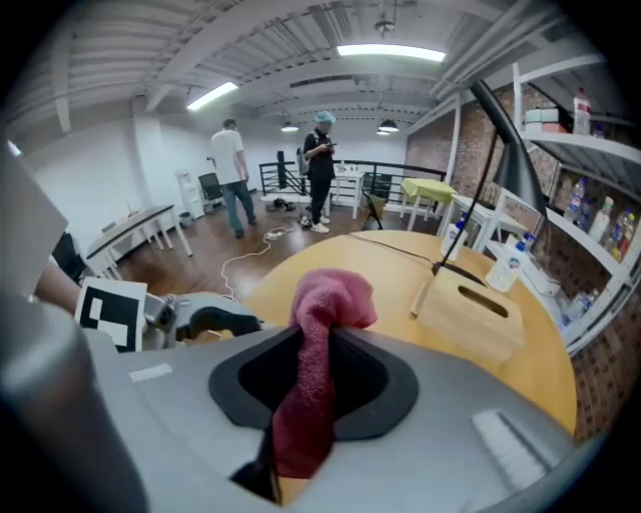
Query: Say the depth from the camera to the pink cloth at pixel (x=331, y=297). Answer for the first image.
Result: 0.10 meters.
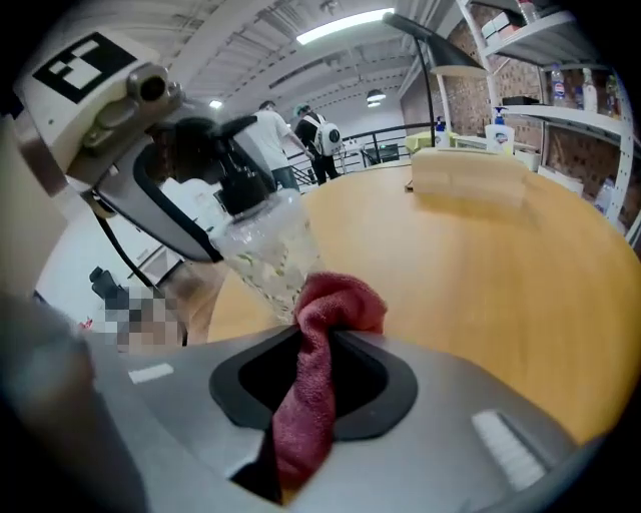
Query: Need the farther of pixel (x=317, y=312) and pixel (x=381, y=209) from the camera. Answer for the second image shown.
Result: Pixel (x=381, y=209).
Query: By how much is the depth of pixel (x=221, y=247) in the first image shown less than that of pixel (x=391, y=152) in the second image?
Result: 0.93 meters.
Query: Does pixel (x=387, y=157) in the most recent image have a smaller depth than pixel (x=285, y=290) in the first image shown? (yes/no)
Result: No.
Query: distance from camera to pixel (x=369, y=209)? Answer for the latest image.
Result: 0.28 meters.
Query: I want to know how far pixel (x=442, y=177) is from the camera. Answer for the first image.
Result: 2.25 meters.
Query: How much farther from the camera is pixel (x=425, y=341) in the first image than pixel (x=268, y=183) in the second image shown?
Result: 0.13 meters.
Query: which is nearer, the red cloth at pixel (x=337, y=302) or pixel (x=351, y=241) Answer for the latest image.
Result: The red cloth at pixel (x=337, y=302).
